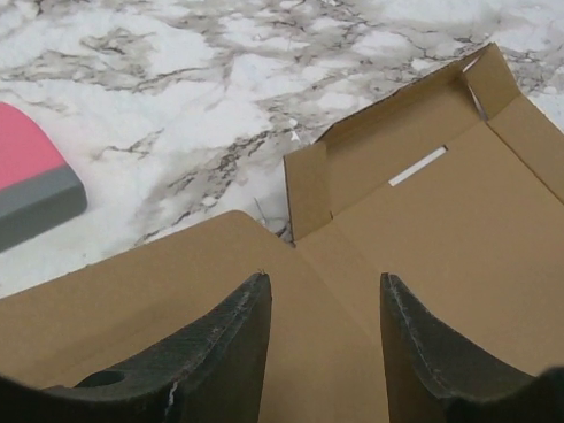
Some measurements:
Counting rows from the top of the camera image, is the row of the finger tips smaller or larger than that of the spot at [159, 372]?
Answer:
Smaller.
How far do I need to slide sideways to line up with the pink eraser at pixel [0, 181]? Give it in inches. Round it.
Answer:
5 in to the left.
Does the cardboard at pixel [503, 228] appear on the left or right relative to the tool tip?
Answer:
Right.
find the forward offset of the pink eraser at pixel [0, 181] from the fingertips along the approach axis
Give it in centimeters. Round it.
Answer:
4 cm.
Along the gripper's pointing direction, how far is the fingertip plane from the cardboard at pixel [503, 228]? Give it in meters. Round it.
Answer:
0.09 m.
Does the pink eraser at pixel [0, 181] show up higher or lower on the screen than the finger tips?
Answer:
Higher.
